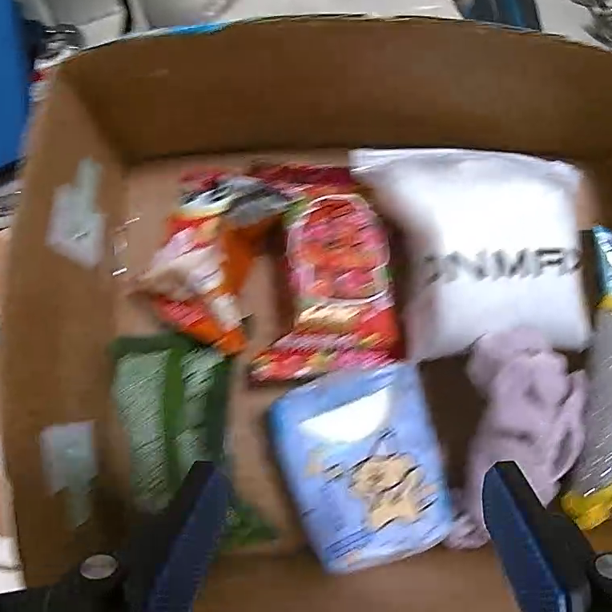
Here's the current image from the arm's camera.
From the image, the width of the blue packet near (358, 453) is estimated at 7cm.
